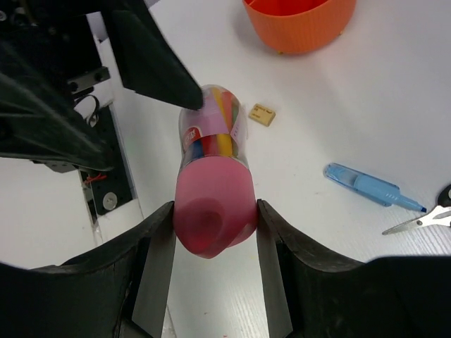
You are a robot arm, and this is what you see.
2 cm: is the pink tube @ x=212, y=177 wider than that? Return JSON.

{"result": true}

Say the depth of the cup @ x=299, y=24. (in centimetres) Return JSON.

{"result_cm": 33.6}

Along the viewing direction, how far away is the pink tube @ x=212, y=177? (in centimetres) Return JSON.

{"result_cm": 13.3}

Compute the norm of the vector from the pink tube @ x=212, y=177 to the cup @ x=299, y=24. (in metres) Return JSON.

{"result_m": 0.289}

